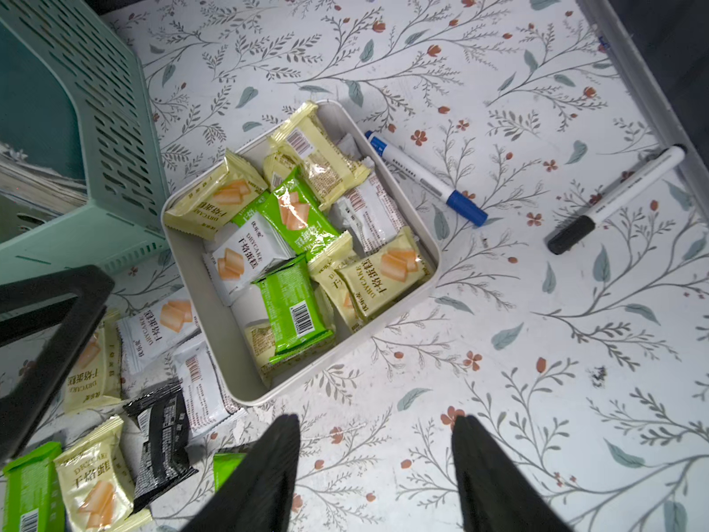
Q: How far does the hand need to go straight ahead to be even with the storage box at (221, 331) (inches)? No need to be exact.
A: 5 in
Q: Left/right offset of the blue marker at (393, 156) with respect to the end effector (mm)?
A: right 11 mm
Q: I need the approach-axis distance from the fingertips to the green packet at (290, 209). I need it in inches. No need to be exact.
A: 8 in
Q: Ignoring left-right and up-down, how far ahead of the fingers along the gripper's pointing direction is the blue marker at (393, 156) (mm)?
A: 244 mm
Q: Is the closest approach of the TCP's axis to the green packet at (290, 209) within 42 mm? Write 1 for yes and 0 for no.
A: 0
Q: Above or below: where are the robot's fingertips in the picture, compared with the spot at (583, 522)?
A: above
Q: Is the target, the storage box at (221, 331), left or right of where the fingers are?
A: left
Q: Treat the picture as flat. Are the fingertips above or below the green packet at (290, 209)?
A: below
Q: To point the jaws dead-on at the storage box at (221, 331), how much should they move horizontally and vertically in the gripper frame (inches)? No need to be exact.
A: left 5 in, then down 3 in
